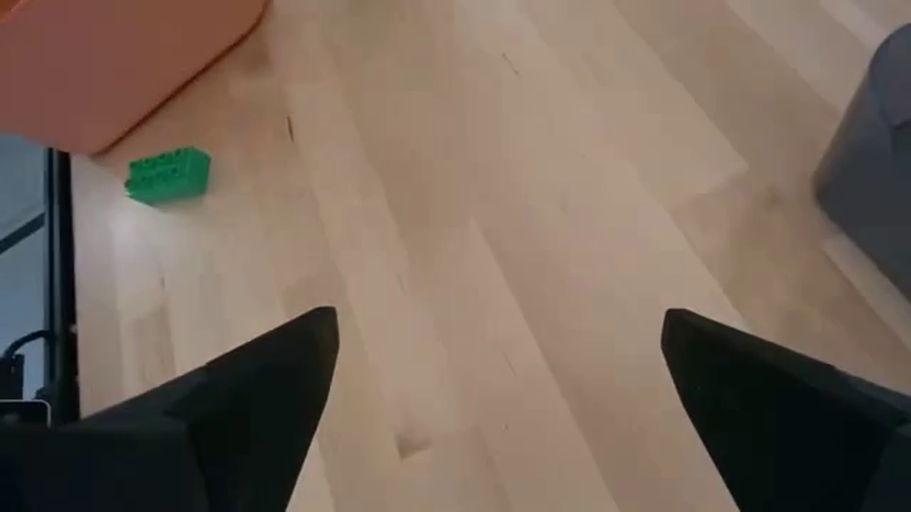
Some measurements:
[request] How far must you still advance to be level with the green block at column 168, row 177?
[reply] 10.0 inches.
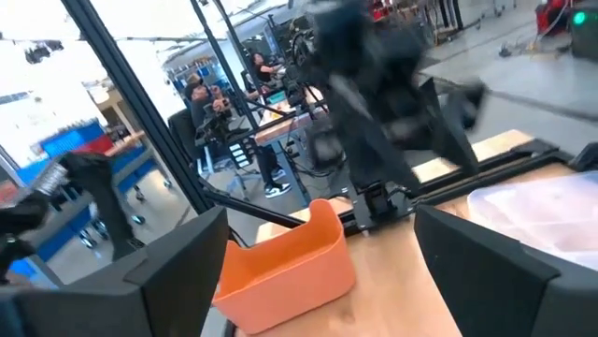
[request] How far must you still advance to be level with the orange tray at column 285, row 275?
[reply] 11.7 inches.
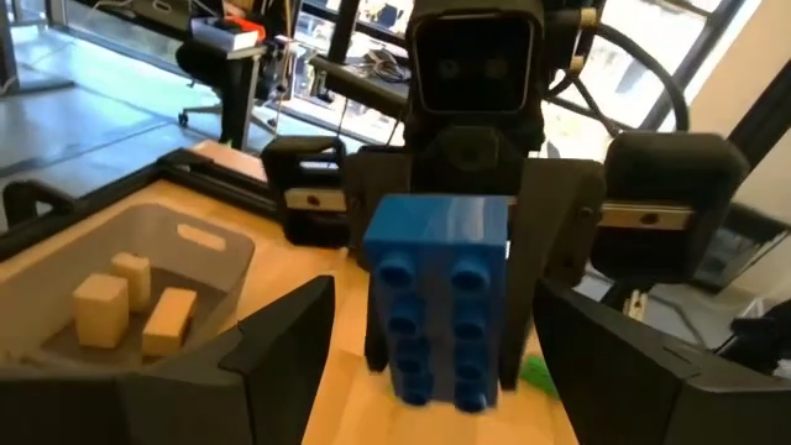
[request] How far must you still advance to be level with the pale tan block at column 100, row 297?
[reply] 8.2 inches.
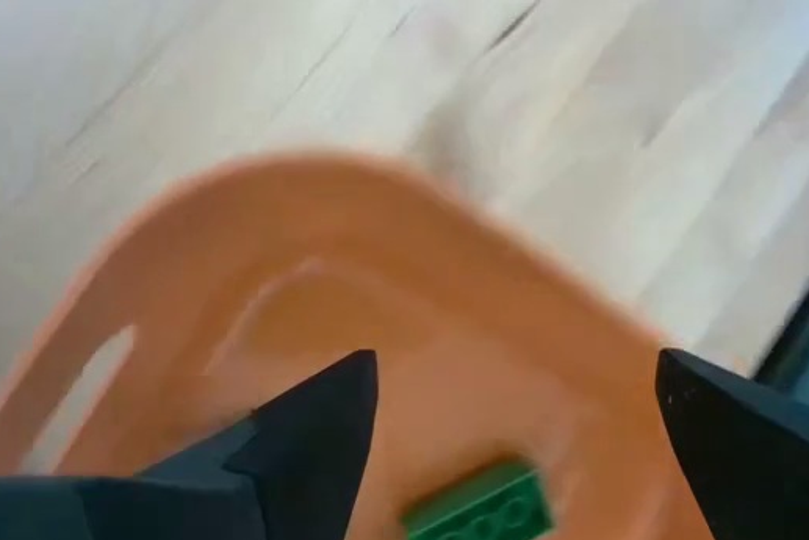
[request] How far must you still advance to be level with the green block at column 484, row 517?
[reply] 4.3 inches.
